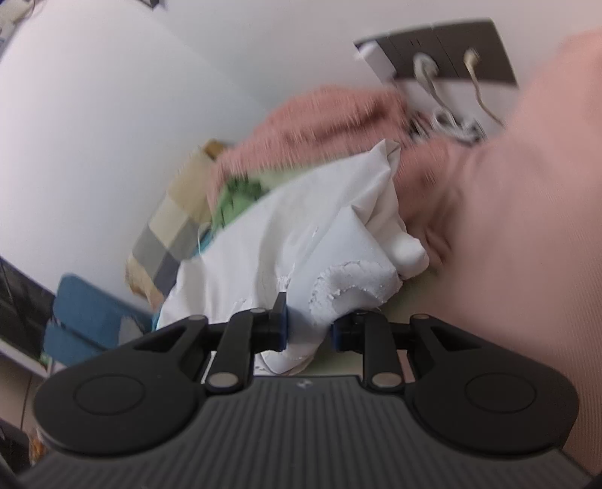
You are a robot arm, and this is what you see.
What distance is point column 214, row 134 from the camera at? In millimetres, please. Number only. 1244
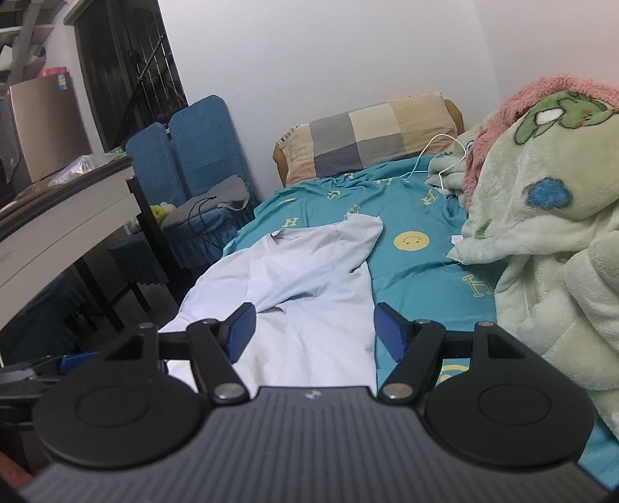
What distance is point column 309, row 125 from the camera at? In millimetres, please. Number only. 1137
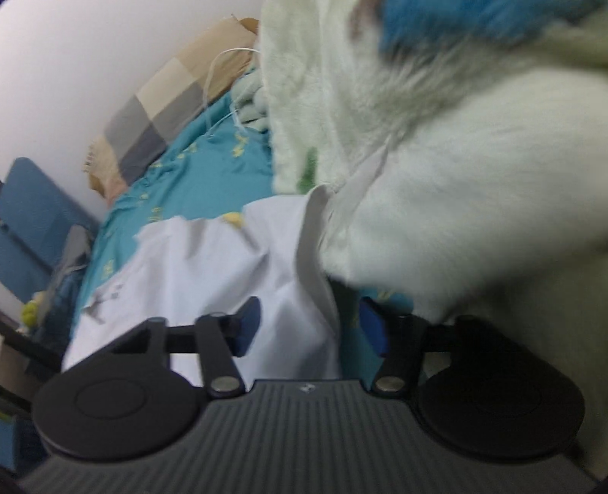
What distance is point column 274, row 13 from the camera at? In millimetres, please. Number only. 155
